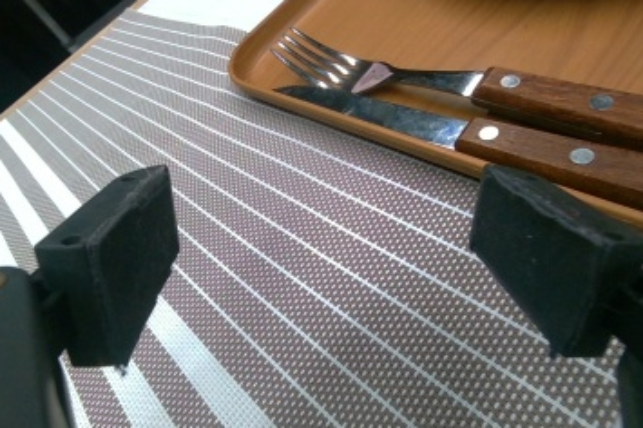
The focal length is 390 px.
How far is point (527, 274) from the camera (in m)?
0.083
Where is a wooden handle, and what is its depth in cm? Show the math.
Pixel: (614, 118)
Edges: (578, 137), (588, 85)
Apparent size = √((588 − 578)² + (137 − 85)²) = 53 px
Real size ≈ 1.5 cm
Distance = focal length × real size / apparent size = 390 × 1.5 / 53 = 11.0 cm
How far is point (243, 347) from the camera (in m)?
0.133
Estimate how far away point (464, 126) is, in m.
0.140
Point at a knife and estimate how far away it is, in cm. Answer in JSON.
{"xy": [633, 178], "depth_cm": 10.4}
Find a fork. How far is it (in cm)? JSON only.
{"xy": [326, 68], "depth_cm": 19.6}
